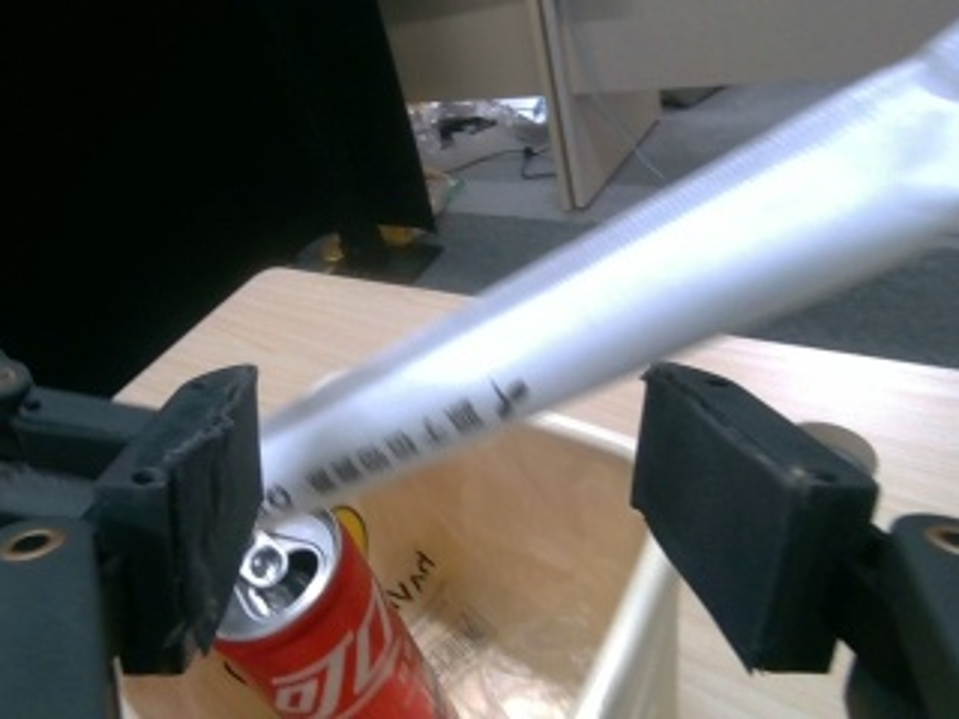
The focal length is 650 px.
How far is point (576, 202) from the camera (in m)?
1.812
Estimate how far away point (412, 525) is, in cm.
32.5
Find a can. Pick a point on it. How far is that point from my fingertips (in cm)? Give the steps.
Where the fingertips would meet: pixel (440, 397), depth ≈ 11.2 cm
Can: pixel (316, 642), depth ≈ 20.2 cm
Forward = object depth - fingertip depth = 20.2 - 11.2 = 9.0 cm
Right of the fingertips ≈ -3.1 cm
Down from the fingertips ≈ 8.1 cm
Distance = √(forward² + right² + down²) = √(9.0² + (-3.1)² + 8.1²) = 12.5 cm
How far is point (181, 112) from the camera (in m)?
1.355
